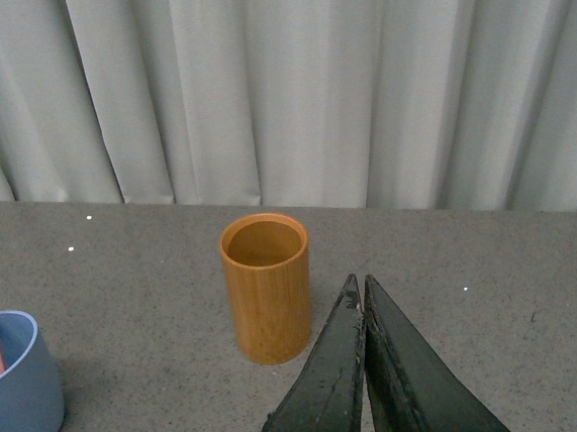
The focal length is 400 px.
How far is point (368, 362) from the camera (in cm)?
8.4
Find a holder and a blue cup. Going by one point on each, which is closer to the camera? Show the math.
Holder: pixel (265, 288), depth ≈ 34.5 cm
Blue cup: pixel (24, 375), depth ≈ 29.5 cm
Comparison: 29.5 < 34.5
Answer: blue cup
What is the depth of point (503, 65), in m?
0.56
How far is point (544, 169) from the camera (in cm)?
64.5
